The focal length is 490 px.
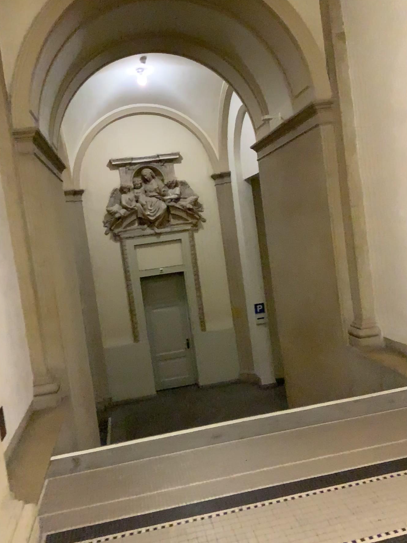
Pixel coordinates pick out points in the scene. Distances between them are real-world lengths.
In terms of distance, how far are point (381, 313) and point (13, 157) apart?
3897 millimetres

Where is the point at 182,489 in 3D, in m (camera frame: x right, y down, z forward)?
(-0.12, 1.21, 2.74)

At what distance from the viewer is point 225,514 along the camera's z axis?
2.46m

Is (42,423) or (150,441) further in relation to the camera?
(42,423)

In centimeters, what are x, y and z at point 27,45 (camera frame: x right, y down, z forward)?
(-167, -213, 452)

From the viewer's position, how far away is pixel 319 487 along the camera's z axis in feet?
8.56

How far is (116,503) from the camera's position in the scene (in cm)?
269

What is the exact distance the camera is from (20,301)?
170 inches

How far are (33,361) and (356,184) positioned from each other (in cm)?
356

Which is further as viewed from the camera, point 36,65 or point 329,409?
point 36,65

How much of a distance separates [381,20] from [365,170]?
1307 mm

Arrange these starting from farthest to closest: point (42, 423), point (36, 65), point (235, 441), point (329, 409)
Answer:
point (36, 65) > point (42, 423) > point (329, 409) > point (235, 441)

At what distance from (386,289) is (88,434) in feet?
10.7

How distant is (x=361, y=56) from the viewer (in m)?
4.49

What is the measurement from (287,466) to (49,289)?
2925 millimetres

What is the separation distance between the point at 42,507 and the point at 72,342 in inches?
92.4

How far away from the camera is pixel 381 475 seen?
2651 mm

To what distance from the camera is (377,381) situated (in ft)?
15.7

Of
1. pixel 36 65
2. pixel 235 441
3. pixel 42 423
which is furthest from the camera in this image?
pixel 36 65

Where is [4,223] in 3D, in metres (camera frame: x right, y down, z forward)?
(-1.64, -0.39, 3.99)

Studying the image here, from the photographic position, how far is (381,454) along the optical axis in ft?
9.29

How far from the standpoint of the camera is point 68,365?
4861mm

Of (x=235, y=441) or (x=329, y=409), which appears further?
(x=329, y=409)
